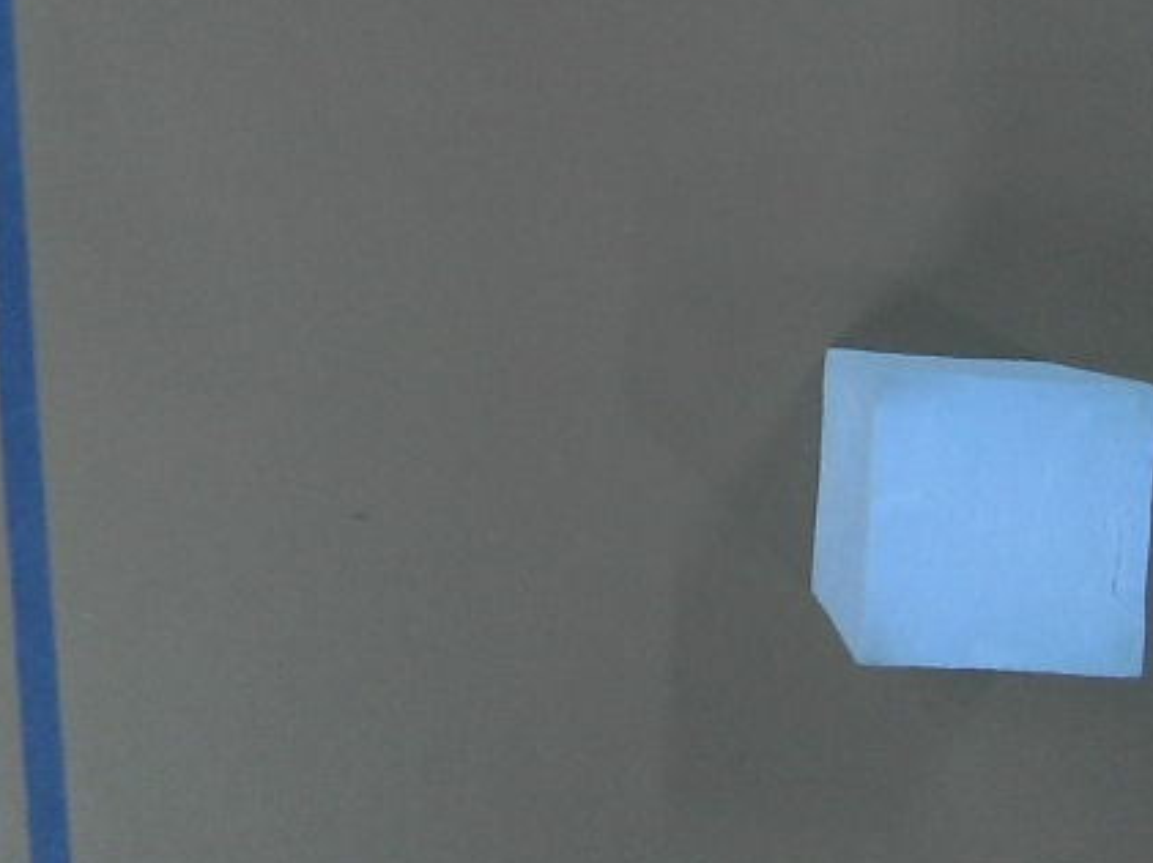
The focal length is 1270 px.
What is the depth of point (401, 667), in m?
0.329
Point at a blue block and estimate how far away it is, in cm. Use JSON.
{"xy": [981, 508], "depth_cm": 26.1}
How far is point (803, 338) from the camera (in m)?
0.328
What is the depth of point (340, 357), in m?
0.327
